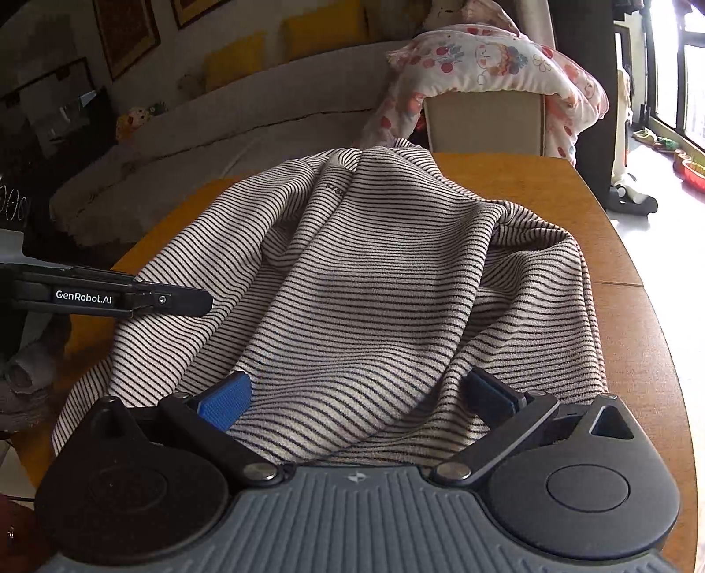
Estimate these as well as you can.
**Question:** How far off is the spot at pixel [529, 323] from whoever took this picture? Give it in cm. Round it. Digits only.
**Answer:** 13

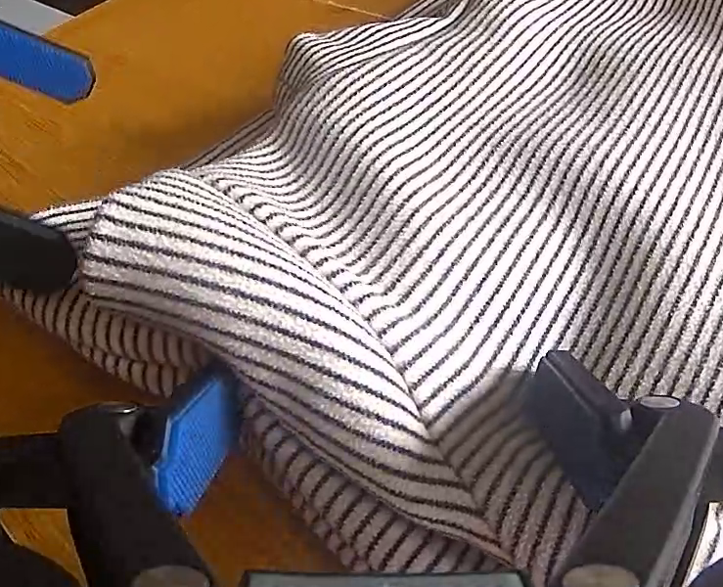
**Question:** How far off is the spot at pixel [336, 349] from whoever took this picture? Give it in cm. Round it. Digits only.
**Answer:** 15

